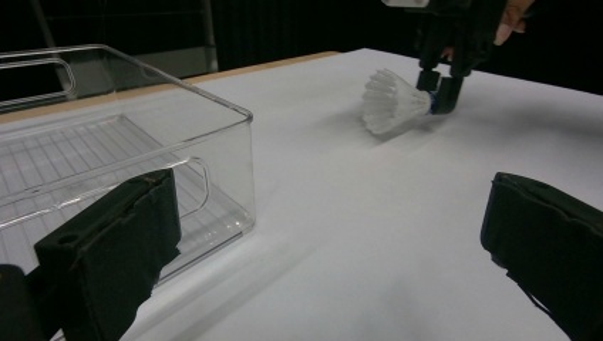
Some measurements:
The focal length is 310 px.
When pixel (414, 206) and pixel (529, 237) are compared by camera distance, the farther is pixel (414, 206).
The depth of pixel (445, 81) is 12.2 inches.
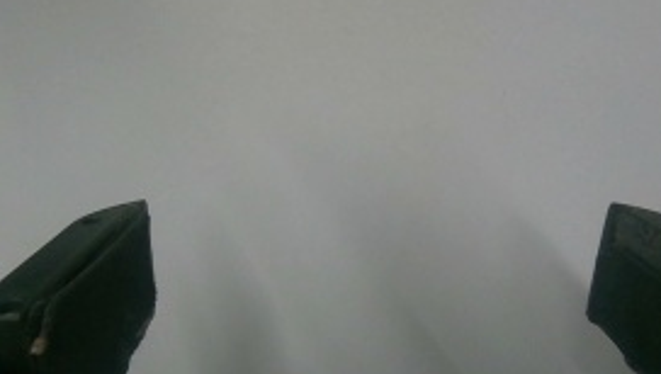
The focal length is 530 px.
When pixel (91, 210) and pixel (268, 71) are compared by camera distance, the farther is pixel (268, 71).
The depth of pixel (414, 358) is 5.2 inches.
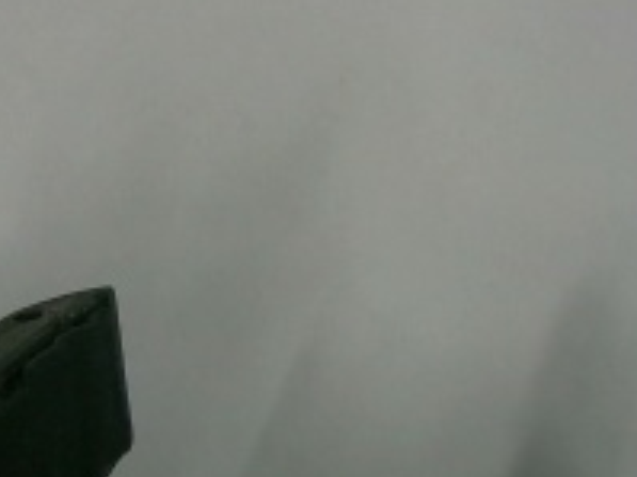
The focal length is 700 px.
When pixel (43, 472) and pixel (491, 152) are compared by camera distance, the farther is pixel (491, 152).
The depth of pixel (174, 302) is 5.6 inches.
